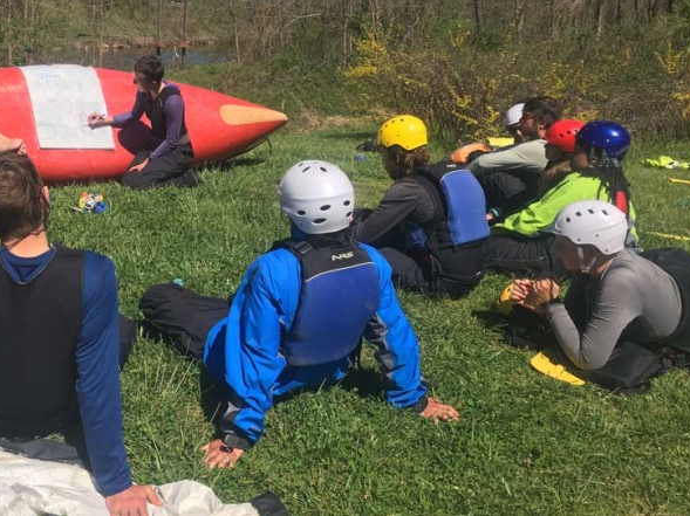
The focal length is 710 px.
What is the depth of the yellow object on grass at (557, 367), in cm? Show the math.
Edge pixels: (535, 354), (581, 385)
Physical span: about 28.2 cm
Span in the image = sqrt((581 - 535)^2 + (385 - 354)^2) = 55 px
Distance = focal length * physical span / span in the image = 710 * 28.2 / 55 = 364.0 cm
